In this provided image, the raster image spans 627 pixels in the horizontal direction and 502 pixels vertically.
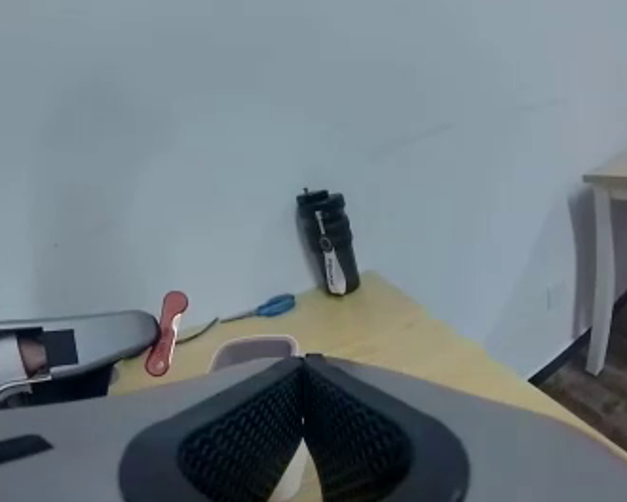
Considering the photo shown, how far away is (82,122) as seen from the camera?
413mm

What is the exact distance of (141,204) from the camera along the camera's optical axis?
1.560 feet

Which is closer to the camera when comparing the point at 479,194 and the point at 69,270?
the point at 69,270

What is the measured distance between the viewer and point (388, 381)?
3.69 inches

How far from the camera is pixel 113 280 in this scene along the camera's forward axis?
1.626ft

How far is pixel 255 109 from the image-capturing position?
0.478m

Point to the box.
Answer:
(255, 352)

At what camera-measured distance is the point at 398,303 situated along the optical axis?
0.454 m

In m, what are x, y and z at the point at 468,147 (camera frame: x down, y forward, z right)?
(-0.229, 0.584, 0.356)

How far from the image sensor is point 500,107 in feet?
1.901

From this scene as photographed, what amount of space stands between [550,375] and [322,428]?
4.055 ft

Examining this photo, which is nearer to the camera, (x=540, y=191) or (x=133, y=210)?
(x=133, y=210)

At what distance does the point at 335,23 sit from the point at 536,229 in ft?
2.407

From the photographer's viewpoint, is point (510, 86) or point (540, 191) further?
point (540, 191)

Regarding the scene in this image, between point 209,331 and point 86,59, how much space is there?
1.889 feet

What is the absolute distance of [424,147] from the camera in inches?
22.12

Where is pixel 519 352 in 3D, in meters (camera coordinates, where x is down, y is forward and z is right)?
(0.333, 0.785, 0.640)

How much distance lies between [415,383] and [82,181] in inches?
23.86
